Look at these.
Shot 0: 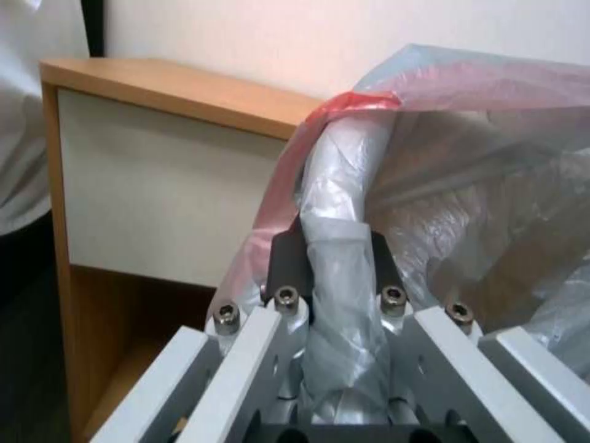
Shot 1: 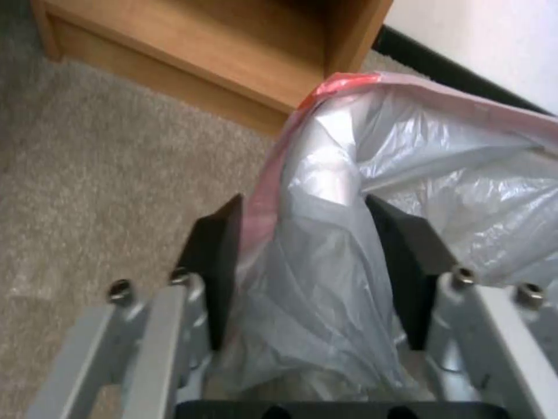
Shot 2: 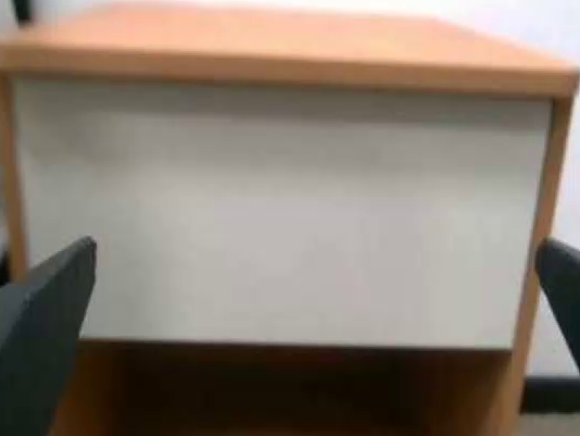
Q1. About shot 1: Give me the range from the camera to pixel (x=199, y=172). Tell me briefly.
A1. 39 centimetres or so.

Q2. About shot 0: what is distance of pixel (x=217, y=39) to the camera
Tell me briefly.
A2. Around 55 centimetres.

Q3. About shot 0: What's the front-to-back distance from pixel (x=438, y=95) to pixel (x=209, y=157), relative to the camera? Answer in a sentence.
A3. It's 20 centimetres farther away.

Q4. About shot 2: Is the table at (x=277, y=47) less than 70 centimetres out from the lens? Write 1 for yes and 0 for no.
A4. 1

